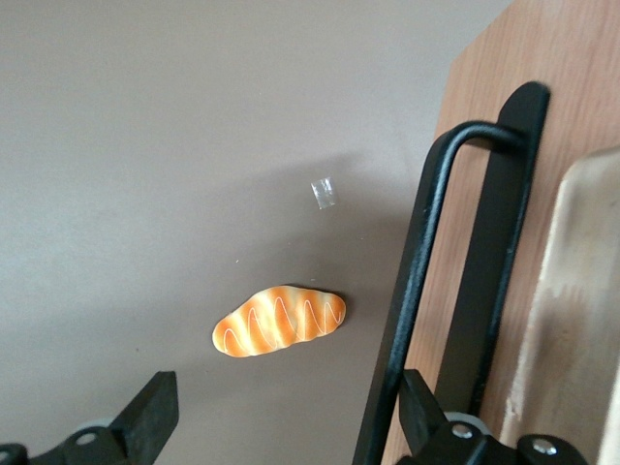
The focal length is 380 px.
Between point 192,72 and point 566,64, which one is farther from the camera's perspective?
point 192,72

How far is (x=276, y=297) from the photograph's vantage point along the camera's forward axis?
366 millimetres

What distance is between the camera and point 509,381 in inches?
5.41

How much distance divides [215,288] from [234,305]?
2.7 cm

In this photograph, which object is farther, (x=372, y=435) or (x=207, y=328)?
(x=207, y=328)

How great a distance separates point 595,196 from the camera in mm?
119

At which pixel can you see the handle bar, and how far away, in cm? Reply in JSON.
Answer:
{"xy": [417, 281], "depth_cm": 13.8}

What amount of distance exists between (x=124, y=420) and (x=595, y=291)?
5.82 inches

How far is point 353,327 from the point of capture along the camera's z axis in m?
0.41

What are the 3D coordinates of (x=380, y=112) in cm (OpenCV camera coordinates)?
(7.2, -13.5, 40.4)

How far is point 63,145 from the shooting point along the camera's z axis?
0.37 metres

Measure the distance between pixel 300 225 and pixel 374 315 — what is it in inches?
4.96

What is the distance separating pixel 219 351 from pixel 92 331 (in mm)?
133

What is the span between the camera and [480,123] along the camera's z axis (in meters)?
0.15

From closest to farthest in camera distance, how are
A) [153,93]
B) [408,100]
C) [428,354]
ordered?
[428,354], [153,93], [408,100]

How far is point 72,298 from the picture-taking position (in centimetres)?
37.5

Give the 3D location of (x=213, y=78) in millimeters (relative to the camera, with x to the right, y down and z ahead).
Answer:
(-103, -164, 386)

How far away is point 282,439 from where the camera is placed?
1.311ft

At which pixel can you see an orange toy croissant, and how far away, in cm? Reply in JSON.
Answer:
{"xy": [279, 321], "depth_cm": 36.0}

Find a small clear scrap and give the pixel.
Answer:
(324,193)
